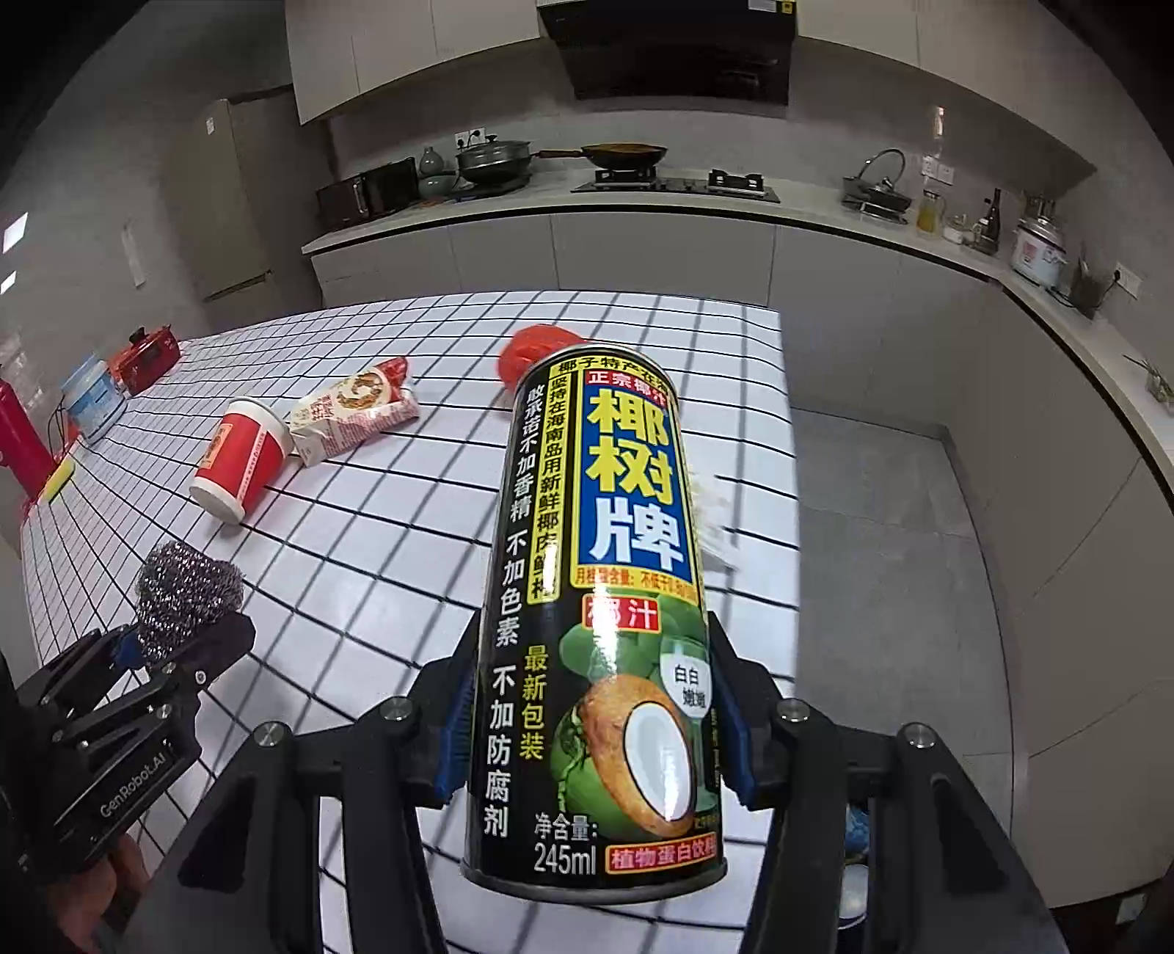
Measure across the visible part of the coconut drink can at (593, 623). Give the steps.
Physical size ≈ 4.5 cm
Endpoints: (482, 616), (706, 631)
Apparent size = √((706 - 482)² + (631 - 616)²) = 225 px
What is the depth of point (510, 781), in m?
0.064
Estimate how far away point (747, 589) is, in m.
0.212
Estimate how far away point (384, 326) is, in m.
0.475
